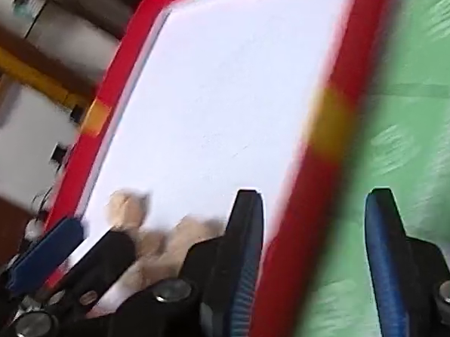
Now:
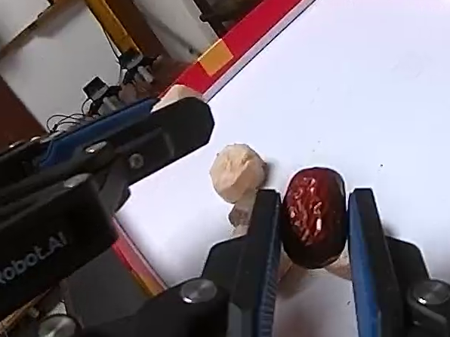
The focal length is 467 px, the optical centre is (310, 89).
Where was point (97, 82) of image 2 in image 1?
[60, 149]
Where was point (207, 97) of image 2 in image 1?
[103, 152]
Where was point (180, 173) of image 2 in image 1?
[101, 223]
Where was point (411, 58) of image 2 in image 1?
[225, 63]
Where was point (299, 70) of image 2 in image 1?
[155, 103]
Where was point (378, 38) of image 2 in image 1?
[203, 52]
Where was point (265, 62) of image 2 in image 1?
[134, 104]
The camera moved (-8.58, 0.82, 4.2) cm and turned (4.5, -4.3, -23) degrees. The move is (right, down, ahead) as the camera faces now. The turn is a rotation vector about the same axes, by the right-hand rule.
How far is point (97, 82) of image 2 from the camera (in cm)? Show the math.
Match in image 1: (60, 149)
Lens distortion: too large to triangulate
Estimated depth ~ 170.2 cm
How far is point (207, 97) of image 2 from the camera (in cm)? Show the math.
Match in image 1: (103, 152)
Lens distortion: too large to triangulate
Estimated depth ~ 33.2 cm
